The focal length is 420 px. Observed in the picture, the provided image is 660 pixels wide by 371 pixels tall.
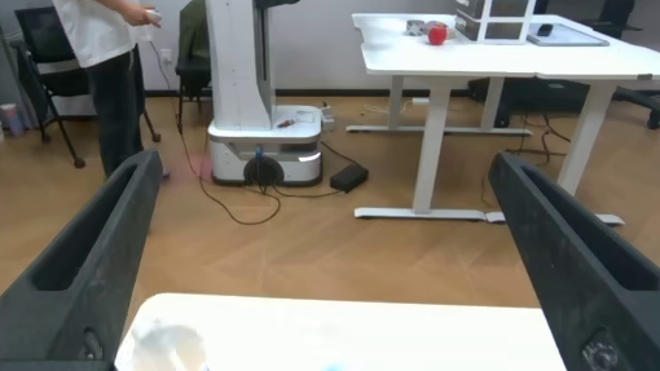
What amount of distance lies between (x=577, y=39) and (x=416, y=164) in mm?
936

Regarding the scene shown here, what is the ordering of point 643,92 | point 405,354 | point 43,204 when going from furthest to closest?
point 643,92 > point 43,204 > point 405,354

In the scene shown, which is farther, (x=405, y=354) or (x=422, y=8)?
(x=422, y=8)

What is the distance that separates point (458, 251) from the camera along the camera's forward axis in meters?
1.766

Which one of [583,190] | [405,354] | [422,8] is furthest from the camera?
[422,8]

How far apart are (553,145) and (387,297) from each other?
5.727 ft

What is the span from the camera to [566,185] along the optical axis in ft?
6.054

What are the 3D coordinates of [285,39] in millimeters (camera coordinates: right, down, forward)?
(-342, -1109, 3137)

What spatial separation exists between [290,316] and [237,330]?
7.1cm

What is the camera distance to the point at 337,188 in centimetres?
212.9

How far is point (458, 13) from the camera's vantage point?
2.042 meters

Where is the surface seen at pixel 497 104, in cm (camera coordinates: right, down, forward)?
(103.8, -51.0, 269.5)

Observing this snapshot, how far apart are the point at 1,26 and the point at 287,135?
6.402 ft

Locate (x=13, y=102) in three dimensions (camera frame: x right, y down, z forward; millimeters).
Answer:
(-2083, -546, 2554)

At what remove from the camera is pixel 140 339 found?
39.9 centimetres

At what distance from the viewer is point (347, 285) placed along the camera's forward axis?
1.573 m

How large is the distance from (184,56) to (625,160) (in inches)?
107.85

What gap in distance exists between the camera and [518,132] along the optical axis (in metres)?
2.765

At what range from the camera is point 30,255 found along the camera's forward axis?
1649 millimetres

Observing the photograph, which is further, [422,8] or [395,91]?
[422,8]

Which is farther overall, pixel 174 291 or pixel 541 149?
pixel 541 149

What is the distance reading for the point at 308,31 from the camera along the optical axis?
10.237ft

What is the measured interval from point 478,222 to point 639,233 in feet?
2.225
